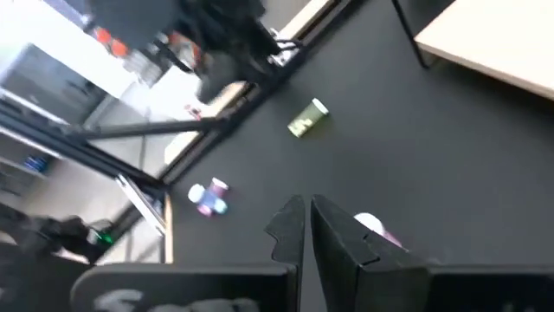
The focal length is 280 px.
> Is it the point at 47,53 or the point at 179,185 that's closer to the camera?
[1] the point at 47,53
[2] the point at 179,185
[2]
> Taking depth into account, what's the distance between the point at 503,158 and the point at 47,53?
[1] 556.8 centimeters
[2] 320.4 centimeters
[1]
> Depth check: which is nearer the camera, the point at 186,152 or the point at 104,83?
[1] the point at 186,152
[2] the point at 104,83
[1]
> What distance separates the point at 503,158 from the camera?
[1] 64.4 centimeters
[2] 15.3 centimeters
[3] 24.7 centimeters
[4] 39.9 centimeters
[3]
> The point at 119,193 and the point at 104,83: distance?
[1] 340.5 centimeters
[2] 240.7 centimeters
[2]
